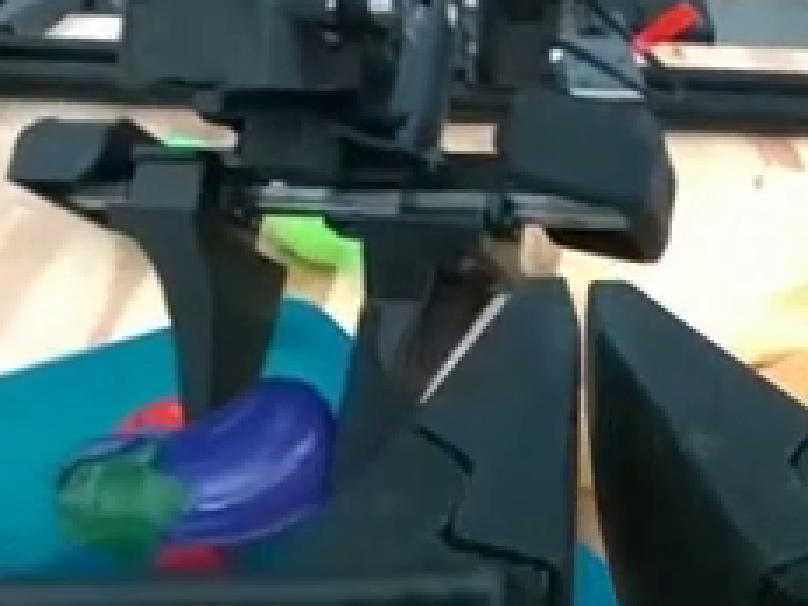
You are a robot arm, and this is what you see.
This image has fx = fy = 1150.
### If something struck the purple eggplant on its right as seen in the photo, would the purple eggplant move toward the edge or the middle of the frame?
The edge.

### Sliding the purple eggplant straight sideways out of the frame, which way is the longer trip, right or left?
Right.

